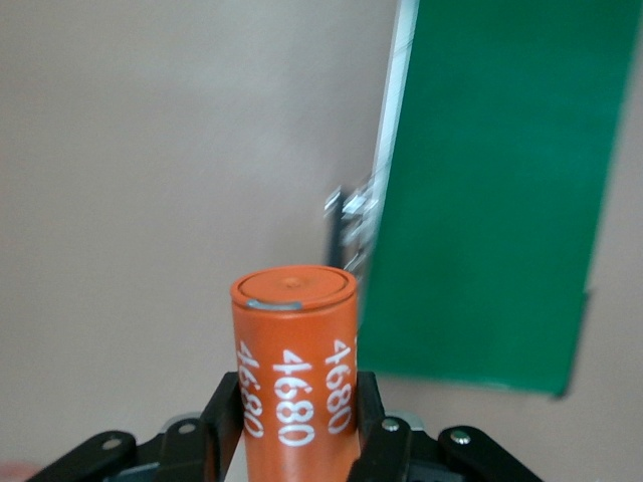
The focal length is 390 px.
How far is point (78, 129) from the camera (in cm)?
30.0
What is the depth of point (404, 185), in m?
0.24
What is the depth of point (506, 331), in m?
0.26
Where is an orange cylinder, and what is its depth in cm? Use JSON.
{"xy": [293, 311], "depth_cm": 11.6}
